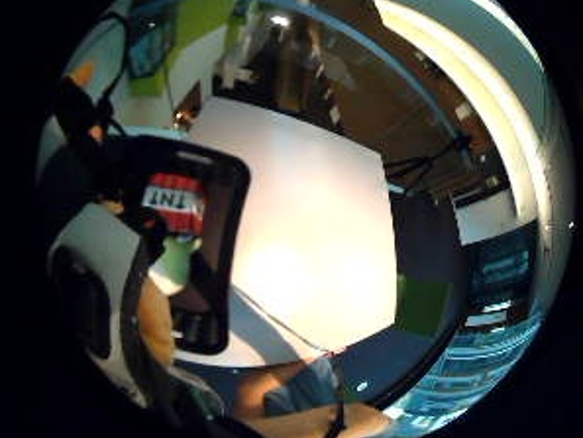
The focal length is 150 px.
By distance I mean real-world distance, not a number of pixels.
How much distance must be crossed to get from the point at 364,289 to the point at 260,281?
34.0cm

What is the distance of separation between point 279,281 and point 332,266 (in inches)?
6.39

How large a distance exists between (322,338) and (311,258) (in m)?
0.25

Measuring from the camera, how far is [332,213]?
45.6cm

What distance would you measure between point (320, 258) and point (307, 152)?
0.35 meters

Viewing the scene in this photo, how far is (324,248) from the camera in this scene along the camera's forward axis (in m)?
0.42

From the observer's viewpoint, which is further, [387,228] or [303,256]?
[387,228]

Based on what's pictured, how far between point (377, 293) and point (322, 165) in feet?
1.66

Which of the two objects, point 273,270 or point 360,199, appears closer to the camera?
point 273,270

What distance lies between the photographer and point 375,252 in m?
0.49

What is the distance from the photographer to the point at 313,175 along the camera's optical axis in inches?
18.22

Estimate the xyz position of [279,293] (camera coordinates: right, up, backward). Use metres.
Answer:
(-0.031, -0.186, -0.347)

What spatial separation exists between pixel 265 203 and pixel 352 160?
1.340 feet

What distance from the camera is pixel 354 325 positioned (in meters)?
0.40

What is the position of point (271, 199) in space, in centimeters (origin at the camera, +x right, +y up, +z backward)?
(-5.4, 5.3, -40.0)

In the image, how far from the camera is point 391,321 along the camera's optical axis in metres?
0.46

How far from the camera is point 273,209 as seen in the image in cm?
39.6

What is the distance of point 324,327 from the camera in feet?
1.19

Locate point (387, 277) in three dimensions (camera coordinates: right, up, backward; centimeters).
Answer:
(37.2, -23.7, -49.0)

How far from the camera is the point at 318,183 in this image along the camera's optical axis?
1.520 feet
